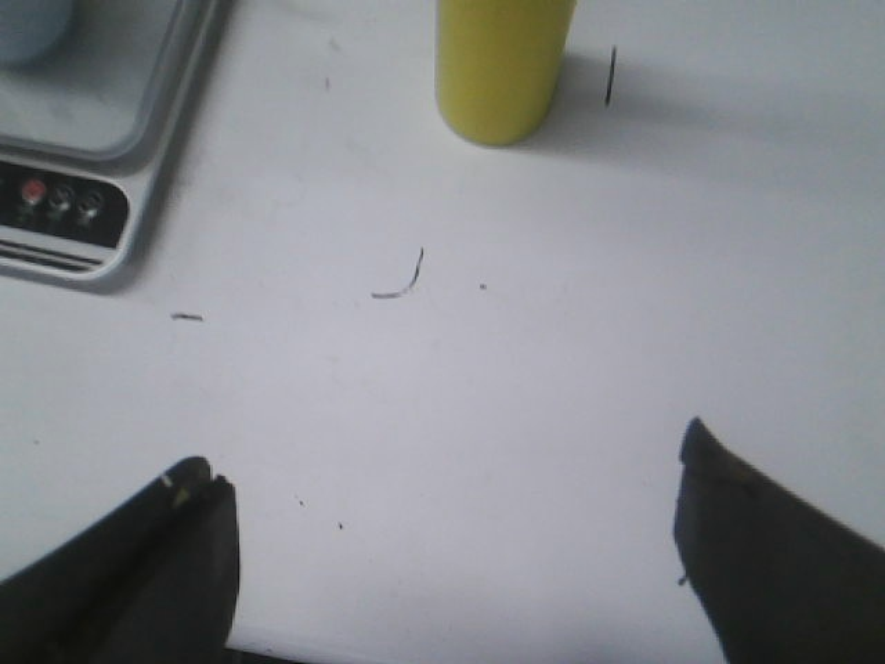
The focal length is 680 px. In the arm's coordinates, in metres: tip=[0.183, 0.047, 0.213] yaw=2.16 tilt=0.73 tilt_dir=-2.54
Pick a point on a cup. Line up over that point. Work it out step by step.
Cup: pixel (499, 47)
Going straight down, the gripper lands at: (460, 551)
Gap right in the picture ≈ 0.024 m
Gap up in the picture ≈ 0.208 m
Picture right, in the arm's axes = (cos(yaw), sin(yaw)) = (cos(2.16), sin(2.16)) = (-0.556, 0.831)
Picture up, in the arm's axes = (-sin(yaw), cos(yaw)) = (-0.831, -0.556)
Move = gap right × picture right + gap up × picture up = 0.024 × (-0.556, 0.831) + 0.208 × (-0.831, -0.556) = (-0.186, -0.096) m
Goal = tip + move = (0.183, 0.047) + (-0.186, -0.096) = (-0.003, -0.049) m
Distance to move = √((-0.186)² + (-0.096)²) = 0.209 m
Lined up before the move (within 0.02 m)? 0.209 ≥ 0.02, so no
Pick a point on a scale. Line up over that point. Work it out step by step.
Scale: pixel (93, 111)
Going straight down, the gripper lands at: (460, 551)
Gap right in the picture ≈ -0.175 m
Gap up in the picture ≈ 0.207 m
Picture right, in the arm's axes = (cos(yaw), sin(yaw)) = (cos(2.16), sin(2.16)) = (-0.556, 0.831)
Picture up, in the arm's axes = (-sin(yaw), cos(yaw)) = (-0.831, -0.556)
Move = gap right × picture right + gap up × picture up = -0.175 × (-0.556, 0.831) + 0.207 × (-0.831, -0.556) = (-0.075, -0.261) m
Goal = tip + move = (0.183, 0.047) + (-0.075, -0.261) = (0.108, -0.214) m
Distance to move = √((-0.075)² + (-0.261)²) = 0.272 m
Lined up before the move (within 0.02 m)? 0.272 ≥ 0.02, so no
